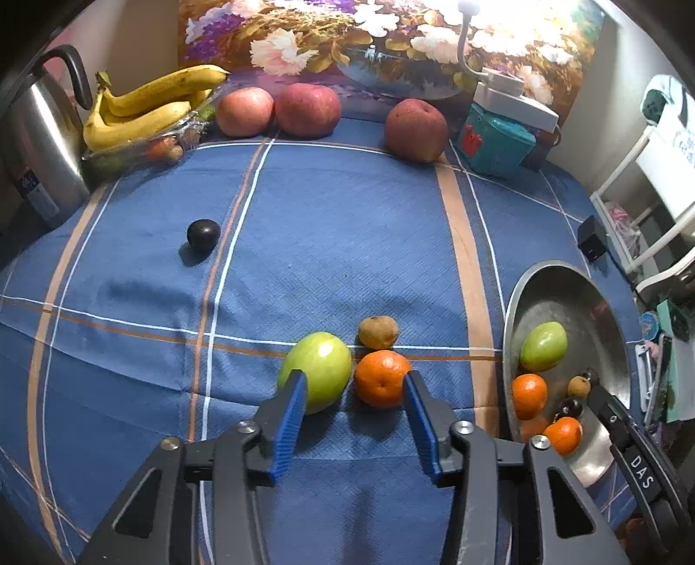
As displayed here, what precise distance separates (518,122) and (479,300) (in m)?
0.248

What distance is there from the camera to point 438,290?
8.12 inches

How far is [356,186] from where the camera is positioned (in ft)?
0.793

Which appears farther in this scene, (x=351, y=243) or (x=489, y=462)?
(x=351, y=243)

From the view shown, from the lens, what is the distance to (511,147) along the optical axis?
246mm

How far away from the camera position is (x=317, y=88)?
22.9cm

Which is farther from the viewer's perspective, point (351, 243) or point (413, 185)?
point (413, 185)

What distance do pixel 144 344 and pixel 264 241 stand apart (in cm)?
12.8

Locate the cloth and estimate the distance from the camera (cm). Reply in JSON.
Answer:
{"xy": [329, 243], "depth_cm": 21.1}

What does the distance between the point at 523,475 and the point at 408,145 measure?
11.77 inches

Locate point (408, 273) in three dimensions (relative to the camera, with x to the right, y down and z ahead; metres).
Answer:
(0.046, -0.026, 0.209)

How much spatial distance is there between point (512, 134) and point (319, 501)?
0.404 m

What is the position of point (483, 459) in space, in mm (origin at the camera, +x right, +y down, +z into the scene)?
(39, 45, 62)

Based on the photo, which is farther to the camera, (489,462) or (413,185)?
(413,185)

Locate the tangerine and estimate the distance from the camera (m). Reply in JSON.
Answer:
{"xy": [381, 377], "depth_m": 0.149}

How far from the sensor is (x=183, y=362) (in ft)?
0.517

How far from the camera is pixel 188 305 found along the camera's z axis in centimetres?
17.4

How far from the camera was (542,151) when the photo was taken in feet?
1.013

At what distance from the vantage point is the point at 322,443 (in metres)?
0.154
